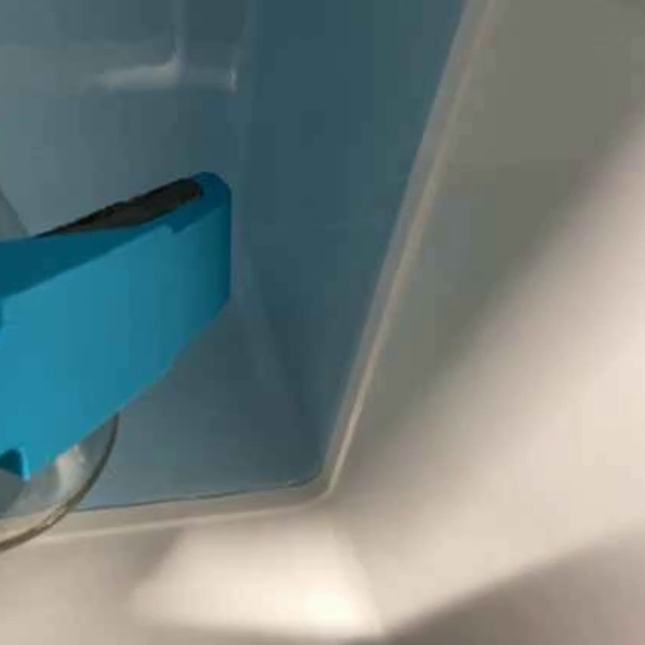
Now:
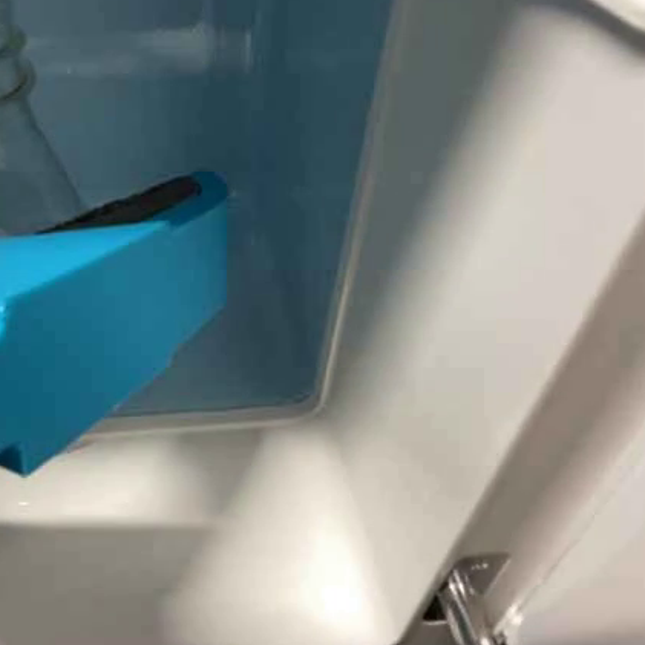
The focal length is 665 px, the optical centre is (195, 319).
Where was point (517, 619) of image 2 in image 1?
out of view
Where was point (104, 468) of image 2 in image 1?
[78, 574]
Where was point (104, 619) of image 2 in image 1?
out of view
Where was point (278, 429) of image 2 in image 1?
[278, 518]
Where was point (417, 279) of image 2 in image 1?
[469, 380]
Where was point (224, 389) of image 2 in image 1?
[215, 471]
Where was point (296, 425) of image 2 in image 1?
[299, 512]
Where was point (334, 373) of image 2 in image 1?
[344, 455]
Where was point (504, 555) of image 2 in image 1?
out of view
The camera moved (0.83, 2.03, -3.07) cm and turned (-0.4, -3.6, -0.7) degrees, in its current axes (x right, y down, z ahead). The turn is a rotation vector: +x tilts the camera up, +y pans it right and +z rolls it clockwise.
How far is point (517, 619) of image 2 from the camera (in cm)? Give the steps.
Match in image 1: out of view, so can't triangulate
Depth by eye ≈ 14.7 cm
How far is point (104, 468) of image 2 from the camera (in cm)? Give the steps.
Match in image 1: (78, 574)
Lens distortion: small
Without the rotation = (78, 574) rotated by (0.4, 3.6, 0.7) degrees = (118, 565)
Shift in y = 565 − 468 = 97 px
Pixels from centre = 565 − 319 = 246 px
Depth = (focal length × move down − pixels from centre × move ahead) ÷ shift = (665 × 2.03 − 246 × (-3.07)) ÷ 97 = (1349.95 − (-755.22)) ÷ 97 = 2105.17 ÷ 97 = 21.7 cm
